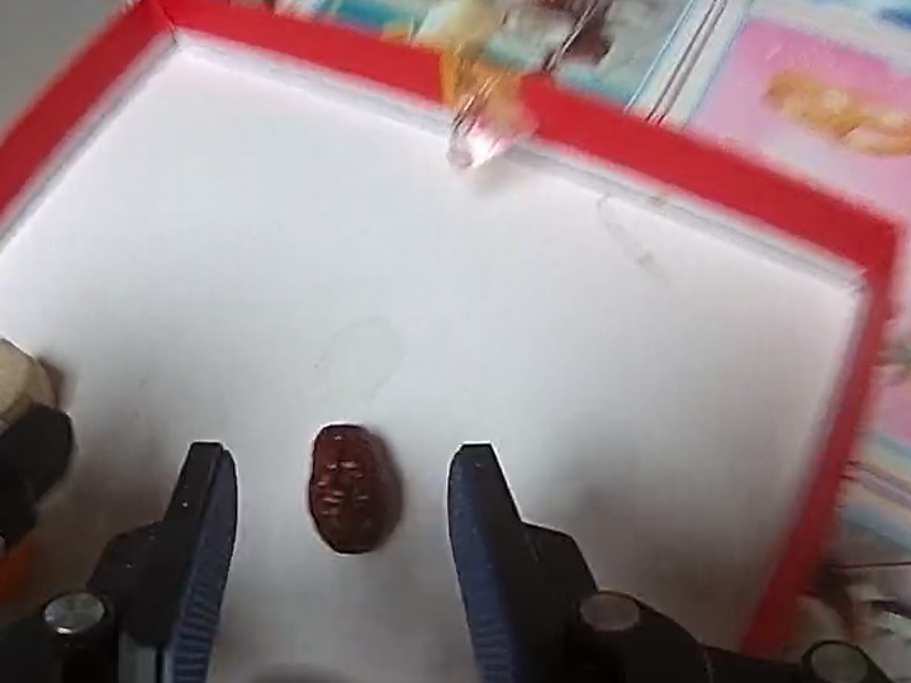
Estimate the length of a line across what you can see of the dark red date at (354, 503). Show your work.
Real size ≈ 2.9 cm
Endpoints: (354, 423), (354, 555)
Size in pixels = 555 − 423 = 132 px
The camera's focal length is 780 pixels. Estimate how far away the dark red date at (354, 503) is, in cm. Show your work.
Distance from the camera = focal length × real size / size in pixels = 780 × 2.9 / 132 = 17.1 cm
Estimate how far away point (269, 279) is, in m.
0.213
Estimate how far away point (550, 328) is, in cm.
18.4
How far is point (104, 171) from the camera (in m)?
0.255
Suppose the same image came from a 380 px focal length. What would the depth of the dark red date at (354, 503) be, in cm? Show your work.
Distance from the camera = focal length × real size / size in pixels = 380 × 2.9 / 132 = 8.3 cm
